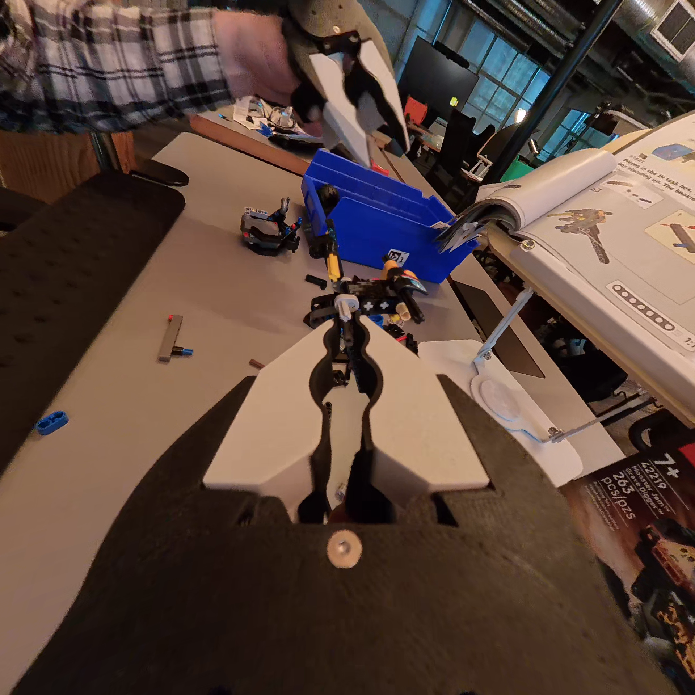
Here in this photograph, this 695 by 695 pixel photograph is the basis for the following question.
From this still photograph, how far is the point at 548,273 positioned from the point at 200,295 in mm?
362

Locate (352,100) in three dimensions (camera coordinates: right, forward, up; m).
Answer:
(0.005, 0.315, 0.266)

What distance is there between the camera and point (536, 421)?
39.8 centimetres

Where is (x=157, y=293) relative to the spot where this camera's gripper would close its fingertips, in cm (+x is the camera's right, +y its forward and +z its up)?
(-19.6, 14.8, 4.1)

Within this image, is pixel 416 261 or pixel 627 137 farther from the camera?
pixel 416 261

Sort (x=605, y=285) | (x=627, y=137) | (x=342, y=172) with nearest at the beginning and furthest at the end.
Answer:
(x=605, y=285), (x=627, y=137), (x=342, y=172)

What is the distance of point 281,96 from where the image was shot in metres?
0.319

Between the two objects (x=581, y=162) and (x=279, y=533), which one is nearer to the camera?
(x=279, y=533)

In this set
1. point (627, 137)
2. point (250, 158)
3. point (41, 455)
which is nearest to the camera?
point (41, 455)

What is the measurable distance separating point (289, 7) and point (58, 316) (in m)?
0.319

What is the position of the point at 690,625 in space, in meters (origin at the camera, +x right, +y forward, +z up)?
(0.192, 0.164, -0.156)

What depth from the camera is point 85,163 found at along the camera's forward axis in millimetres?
577

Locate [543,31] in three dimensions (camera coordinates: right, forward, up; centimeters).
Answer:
(306.1, 455.4, 493.8)

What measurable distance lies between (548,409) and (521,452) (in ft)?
1.516

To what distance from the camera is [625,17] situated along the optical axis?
3561 mm

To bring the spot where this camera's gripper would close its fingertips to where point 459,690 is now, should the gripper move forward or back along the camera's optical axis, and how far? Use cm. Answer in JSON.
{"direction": "back", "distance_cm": 11.6}

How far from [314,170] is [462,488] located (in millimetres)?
629

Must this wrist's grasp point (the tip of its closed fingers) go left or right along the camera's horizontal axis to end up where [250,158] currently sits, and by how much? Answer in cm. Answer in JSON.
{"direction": "left", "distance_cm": 21.8}

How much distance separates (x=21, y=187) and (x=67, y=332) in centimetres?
63.5

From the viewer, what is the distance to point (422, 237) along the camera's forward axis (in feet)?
1.626

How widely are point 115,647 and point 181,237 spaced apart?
0.422 m

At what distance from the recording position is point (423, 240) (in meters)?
0.503

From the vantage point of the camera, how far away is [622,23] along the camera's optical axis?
11.992 feet

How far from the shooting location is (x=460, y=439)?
2.90 inches

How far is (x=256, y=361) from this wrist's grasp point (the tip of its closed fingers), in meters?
0.165

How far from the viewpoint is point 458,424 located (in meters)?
0.077

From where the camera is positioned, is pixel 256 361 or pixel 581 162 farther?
pixel 581 162
